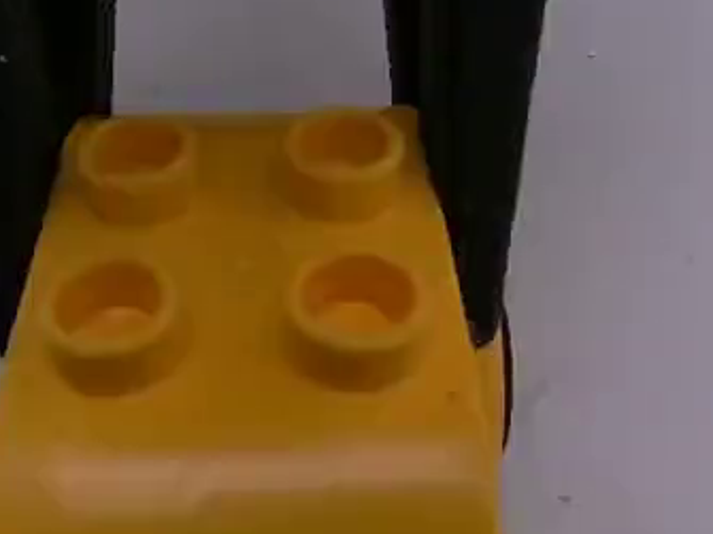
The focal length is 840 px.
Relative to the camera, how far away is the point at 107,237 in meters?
0.075

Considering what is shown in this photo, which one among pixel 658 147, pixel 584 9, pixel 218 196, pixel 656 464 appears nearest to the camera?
pixel 218 196

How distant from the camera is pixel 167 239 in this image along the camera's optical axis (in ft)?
0.248

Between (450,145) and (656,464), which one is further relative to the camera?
(656,464)

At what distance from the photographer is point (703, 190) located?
0.171 metres

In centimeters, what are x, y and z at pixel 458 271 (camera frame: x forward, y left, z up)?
(8.1, -0.9, 0.0)

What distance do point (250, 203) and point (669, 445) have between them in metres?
0.081

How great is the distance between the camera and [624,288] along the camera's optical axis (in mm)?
150

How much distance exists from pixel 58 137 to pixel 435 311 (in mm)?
40

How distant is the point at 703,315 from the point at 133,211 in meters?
0.107

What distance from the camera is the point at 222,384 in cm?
6.4

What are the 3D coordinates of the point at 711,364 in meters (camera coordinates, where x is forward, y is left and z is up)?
(0.139, -0.056, -0.016)

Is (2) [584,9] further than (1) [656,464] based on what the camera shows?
Yes

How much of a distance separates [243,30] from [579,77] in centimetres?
8.0

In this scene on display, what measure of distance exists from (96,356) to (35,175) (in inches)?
0.81

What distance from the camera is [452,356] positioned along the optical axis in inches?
2.67

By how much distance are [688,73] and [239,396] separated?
170mm

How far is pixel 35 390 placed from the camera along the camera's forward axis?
0.063 meters

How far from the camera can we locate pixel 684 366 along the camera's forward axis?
0.139 meters

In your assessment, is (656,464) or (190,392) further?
(656,464)

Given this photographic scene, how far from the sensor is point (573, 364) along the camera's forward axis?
0.451 feet

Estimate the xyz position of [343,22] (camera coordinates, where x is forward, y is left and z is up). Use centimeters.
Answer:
(21.0, 0.4, 6.0)

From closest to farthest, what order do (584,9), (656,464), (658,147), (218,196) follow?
(218,196)
(656,464)
(658,147)
(584,9)
